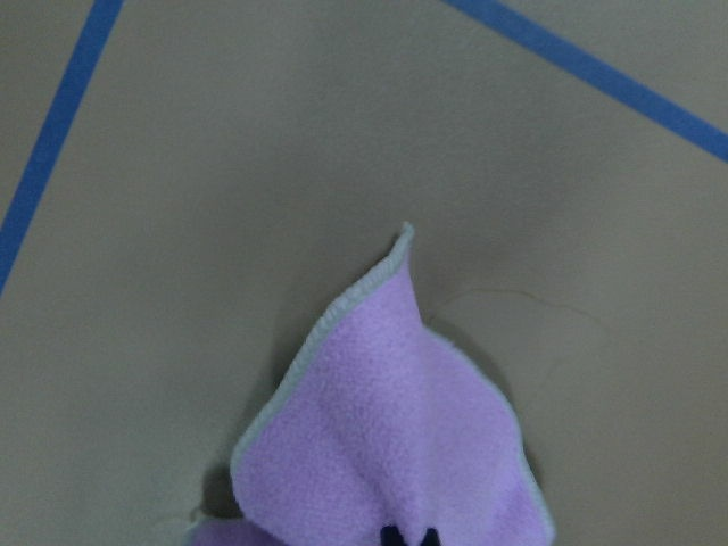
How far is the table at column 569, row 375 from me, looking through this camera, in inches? 9in.
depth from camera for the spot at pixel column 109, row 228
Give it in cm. 20cm.
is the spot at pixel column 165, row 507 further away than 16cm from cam Yes.
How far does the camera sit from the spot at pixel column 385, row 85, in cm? 20cm.
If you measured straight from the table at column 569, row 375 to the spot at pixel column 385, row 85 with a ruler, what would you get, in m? 0.14m.
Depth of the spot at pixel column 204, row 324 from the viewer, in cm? 21cm.
